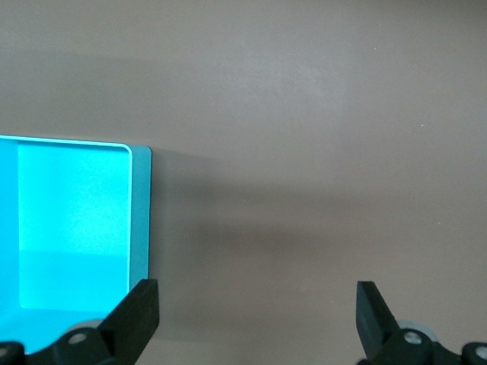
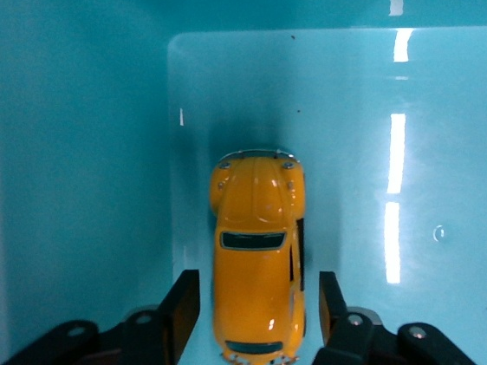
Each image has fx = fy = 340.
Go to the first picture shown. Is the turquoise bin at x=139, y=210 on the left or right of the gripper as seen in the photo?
left
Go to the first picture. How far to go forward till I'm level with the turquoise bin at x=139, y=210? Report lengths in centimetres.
34.6 centimetres
